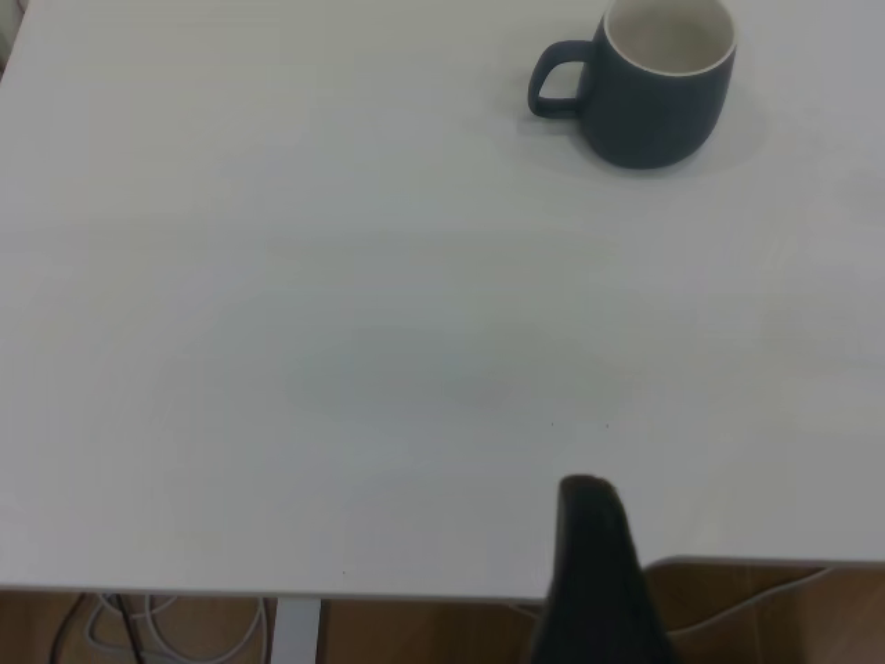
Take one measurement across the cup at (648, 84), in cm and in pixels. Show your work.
Physical span: about 12.5 cm
Edge pixels: (530, 84), (728, 84)
Span in pixels = 728 - 530 = 198 px
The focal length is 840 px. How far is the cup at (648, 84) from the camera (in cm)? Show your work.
Depth = focal length * physical span / span in pixels = 840 * 12.5 / 198 = 53.0 cm
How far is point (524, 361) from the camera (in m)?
0.514
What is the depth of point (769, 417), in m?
0.500
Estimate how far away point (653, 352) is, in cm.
51.7
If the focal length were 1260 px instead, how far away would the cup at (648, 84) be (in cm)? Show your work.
Depth = focal length * physical span / span in pixels = 1260 * 12.5 / 198 = 79.5 cm
